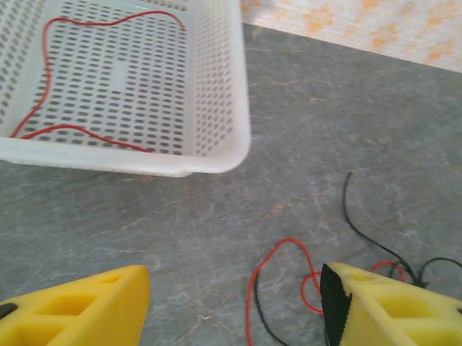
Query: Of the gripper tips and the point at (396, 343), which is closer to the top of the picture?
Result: the gripper tips
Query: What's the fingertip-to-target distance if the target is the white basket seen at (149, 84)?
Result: about 33.3 cm
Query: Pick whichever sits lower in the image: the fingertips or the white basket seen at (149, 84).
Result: the fingertips
